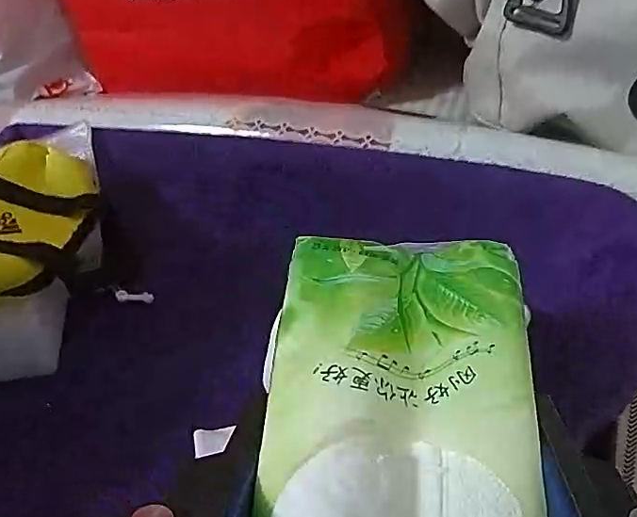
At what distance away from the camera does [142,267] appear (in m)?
0.262

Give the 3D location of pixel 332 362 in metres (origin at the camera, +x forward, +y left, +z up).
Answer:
(0.110, -0.002, -0.020)

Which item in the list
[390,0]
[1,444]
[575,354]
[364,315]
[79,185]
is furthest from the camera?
[390,0]

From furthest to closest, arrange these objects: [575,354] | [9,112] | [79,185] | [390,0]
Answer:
[9,112]
[390,0]
[79,185]
[575,354]

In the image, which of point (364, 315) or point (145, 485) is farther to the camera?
point (145, 485)

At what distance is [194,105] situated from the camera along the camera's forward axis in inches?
11.71

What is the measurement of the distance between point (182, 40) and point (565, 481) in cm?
32.8

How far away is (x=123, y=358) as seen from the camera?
23.1 cm

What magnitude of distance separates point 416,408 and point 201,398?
13.0 centimetres

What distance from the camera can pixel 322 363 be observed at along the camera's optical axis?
111 millimetres

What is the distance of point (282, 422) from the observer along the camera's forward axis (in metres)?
0.103

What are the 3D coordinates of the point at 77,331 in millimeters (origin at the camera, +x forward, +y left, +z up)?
(242, 108, -32)

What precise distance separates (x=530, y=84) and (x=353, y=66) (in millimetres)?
106

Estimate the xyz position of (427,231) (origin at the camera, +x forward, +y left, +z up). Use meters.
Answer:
(0.234, -0.044, 0.011)

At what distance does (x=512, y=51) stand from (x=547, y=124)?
0.038 meters

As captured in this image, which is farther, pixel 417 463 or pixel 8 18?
pixel 8 18

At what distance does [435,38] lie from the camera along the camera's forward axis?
1.083ft

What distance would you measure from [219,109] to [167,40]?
90 mm

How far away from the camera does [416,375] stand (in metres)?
0.108

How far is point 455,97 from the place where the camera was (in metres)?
0.326

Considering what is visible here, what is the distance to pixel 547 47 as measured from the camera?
234 mm

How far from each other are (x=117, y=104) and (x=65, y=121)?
0.033 m

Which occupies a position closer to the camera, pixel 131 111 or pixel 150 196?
pixel 150 196
